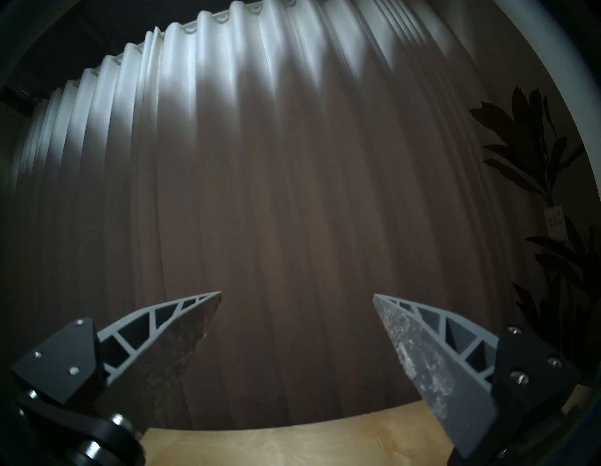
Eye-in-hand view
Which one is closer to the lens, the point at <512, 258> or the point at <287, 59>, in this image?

The point at <512, 258>, it seems.

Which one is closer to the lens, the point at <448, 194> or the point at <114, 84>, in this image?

The point at <448, 194>, it seems.

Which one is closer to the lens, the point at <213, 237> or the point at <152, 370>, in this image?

The point at <152, 370>, it seems.

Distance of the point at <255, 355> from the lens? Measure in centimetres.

I'd say 93.1 cm.

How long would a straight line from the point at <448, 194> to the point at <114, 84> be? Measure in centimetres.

Close to 216.6 cm.

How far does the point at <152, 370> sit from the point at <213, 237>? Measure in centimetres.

approx 100.8 cm

